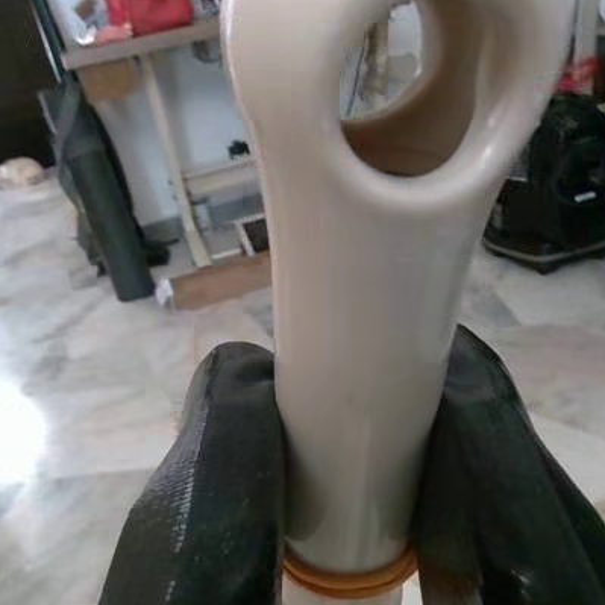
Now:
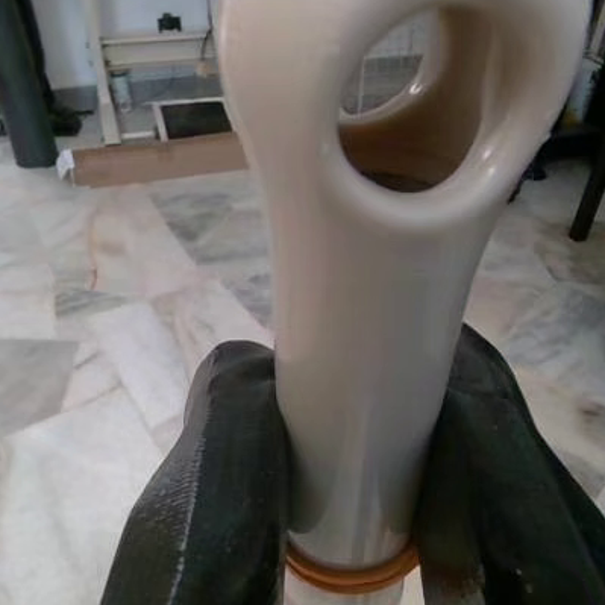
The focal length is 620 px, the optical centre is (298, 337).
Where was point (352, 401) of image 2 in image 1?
moved
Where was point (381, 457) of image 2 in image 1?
on the gripper
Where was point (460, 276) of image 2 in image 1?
on the gripper
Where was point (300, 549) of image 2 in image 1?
on the gripper
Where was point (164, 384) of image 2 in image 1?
hidden
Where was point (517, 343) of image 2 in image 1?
out of view
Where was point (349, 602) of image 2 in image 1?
on the gripper
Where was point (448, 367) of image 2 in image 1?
on the gripper
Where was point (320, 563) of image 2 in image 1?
on the gripper
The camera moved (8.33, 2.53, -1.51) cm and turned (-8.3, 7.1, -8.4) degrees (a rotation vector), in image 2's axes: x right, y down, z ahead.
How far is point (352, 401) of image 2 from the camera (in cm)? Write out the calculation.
In image 1: it moved, so can't triangulate
Estimated depth ≈ 6.9 cm
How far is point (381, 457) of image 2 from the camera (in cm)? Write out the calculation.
In image 1: it moves with the camera, so can't triangulate
Estimated depth ≈ 7.5 cm
